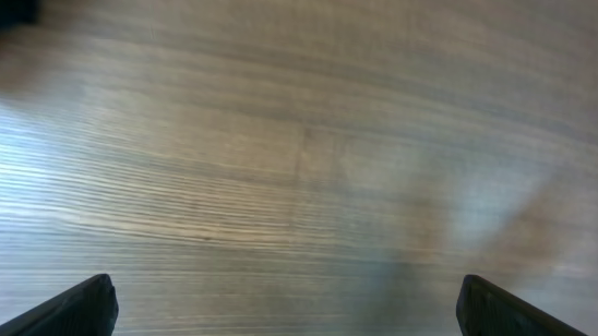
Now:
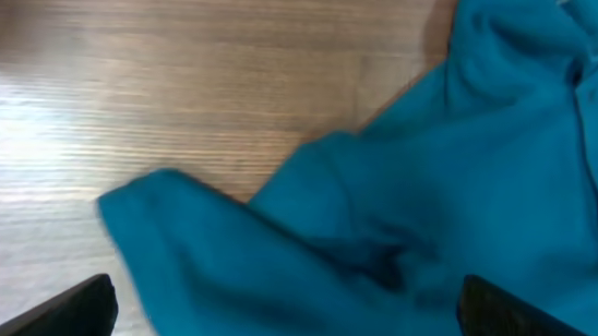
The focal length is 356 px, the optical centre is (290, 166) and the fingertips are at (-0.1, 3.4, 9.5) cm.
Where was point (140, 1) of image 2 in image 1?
[134, 67]
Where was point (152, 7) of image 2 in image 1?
[143, 72]
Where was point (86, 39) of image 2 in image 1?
[86, 90]
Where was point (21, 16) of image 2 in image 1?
[38, 67]
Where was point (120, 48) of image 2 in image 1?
[112, 100]
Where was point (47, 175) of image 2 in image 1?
[30, 194]
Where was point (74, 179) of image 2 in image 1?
[54, 200]
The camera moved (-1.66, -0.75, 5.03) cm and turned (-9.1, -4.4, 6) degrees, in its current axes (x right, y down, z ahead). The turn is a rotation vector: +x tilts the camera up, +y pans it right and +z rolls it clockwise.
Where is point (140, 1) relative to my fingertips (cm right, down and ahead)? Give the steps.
Same point in image 1: (134, 67)
Lens distortion: small
Without the rotation = (134, 67) rotated by (9.1, 4.4, -6) degrees = (146, 23)
Disparity in y = 23 − 1 = 22 px
Pixels from centre = 23 − 166 = -143 px
Depth = (focal length × move down − pixels from centre × move ahead) / disparity = (356 × (-0.75) − (-143) × 5.03) / 22 = (-267 − (-719.29)) / 22 = 452.29 / 22 = 20.6 cm
Right of the camera = (x − centre x) × depth / focal length = (140 − 290) × 20.6 / 356 = -8.7 cm
Down from the camera = (y − centre y) × depth / focal length = (1 − 166) × 20.6 / 356 = -9.5 cm
Offset = (right, down, depth) − fingertips = (-8.7, -9.5, 20.6) − (-0.1, 3.4, 9.5) = (-8.6, -12.9, 11.1) cm
Between the fingers? no
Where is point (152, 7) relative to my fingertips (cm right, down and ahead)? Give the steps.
Same point in image 1: (143, 72)
Lens distortion: small
Without the rotation = (143, 72) rotated by (9.1, 4.4, -6) degrees = (155, 28)
Disparity in y = 28 − 7 = 21 px
Pixels from centre = 28 − 166 = -138 px
Depth = (focal length × move down − pixels from centre × move ahead) / disparity = (356 × (-0.75) − (-138) × 5.03) / 21 = (-267 − (-694.14)) / 21 = 427.14 / 21 = 20.3 cm
Right of the camera = (x − centre x) × depth / focal length = (152 − 290) × 20.3 / 356 = -7.9 cm
Down from the camera = (y − centre y) × depth / focal length = (7 − 166) × 20.3 / 356 = -9.1 cm
Offset = (right, down, depth) − fingertips = (-7.9, -9.1, 20.3) − (-0.1, 3.4, 9.5) = (-7.8, -12.5, 10.8) cm
Between the fingers? no
